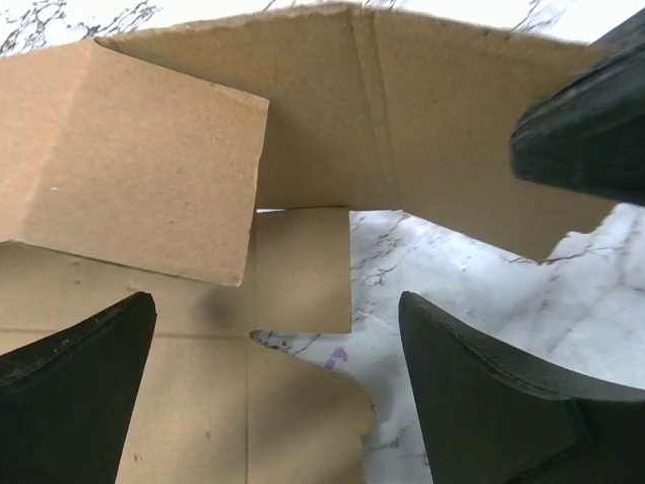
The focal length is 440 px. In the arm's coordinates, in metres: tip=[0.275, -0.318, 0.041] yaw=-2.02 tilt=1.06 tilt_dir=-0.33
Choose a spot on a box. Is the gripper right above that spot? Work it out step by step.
Box: at (117, 171)
Where the gripper would land: (275, 302)
Gap right in the picture ≈ -0.011 m
Gap up in the picture ≈ 0.020 m
Picture right, in the arm's axes = (cos(yaw), sin(yaw)) = (cos(-2.02), sin(-2.02)) = (-0.434, -0.901)
Picture up, in the arm's axes = (-sin(yaw), cos(yaw)) = (0.901, -0.434)
Move = gap right × picture right + gap up × picture up = -0.011 × (-0.434, -0.901) + 0.020 × (0.901, -0.434) = (0.023, 0.001) m
Goal = tip + move = (0.275, -0.318) + (0.023, 0.001) = (0.298, -0.317) m
Length of the move = √(0.023² + 0.001²) = 0.023 m
Lined up (within 0.02 m)? 0.023 ≥ 0.02, so no
